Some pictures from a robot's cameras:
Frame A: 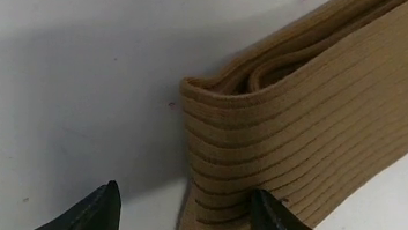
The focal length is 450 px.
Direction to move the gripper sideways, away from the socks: left.
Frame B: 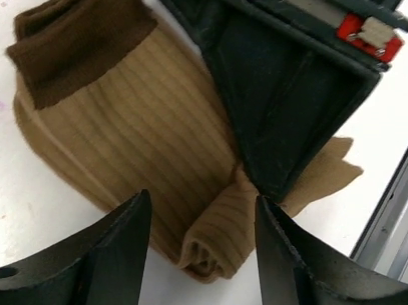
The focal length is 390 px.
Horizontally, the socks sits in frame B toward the left.
